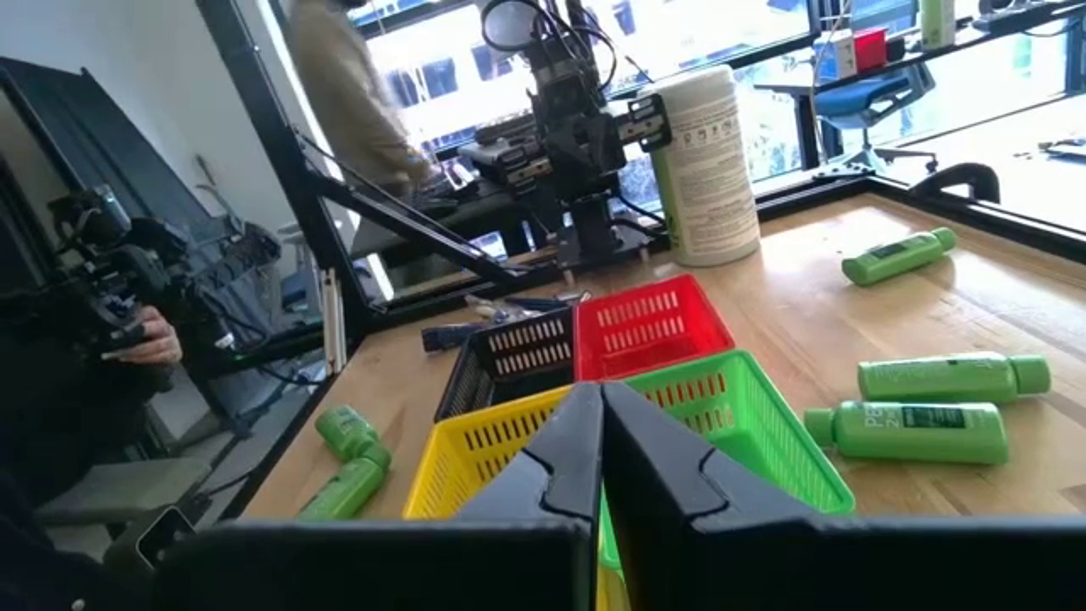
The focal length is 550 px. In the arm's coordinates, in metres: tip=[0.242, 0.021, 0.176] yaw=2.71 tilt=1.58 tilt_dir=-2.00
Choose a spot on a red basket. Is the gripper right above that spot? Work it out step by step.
Red basket: pixel (650, 328)
Where the gripper would land: below the image
Offset right in the image ≈ 0.032 m
Offset up in the image ≈ 0.383 m
Image right, in the arm's axes = (cos(yaw), sin(yaw)) = (cos(2.71), sin(2.71)) = (-0.908, 0.418)
Image up, in the arm's axes = (-sin(yaw), cos(yaw)) = (-0.418, -0.908)
Move = offset right · image right + offset up · image up = 0.032 · (-0.908, 0.418) + 0.383 · (-0.418, -0.908) = (-0.189, -0.334) m
Target = tip + move = (0.242, 0.021) + (-0.189, -0.334) = (0.053, -0.313) m
Distance to move = √((-0.189)² + (-0.334)²) = 0.384 m
Lined up (within 0.02 m)? 0.384 ≥ 0.02, so no
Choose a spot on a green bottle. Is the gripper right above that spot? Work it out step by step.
Green bottle: pixel (906, 431)
Where the gripper would land: below the image
Offset right in the image ≈ 0.141 m
Offset up in the image ≈ 0.166 m
Image right, in the arm's axes = (cos(yaw), sin(yaw)) = (cos(2.71), sin(2.71)) = (-0.908, 0.418)
Image up, in the arm's axes = (-sin(yaw), cos(yaw)) = (-0.418, -0.908)
Move = offset right · image right + offset up · image up = 0.141 · (-0.908, 0.418) + 0.166 · (-0.418, -0.908) = (-0.197, -0.092) m
Target = tip + move = (0.242, 0.021) + (-0.197, -0.092) = (0.045, -0.071) m
Distance to move = √((-0.197)² + (-0.092)²) = 0.217 m
Lined up (within 0.02 m)? 0.217 ≥ 0.02, so no
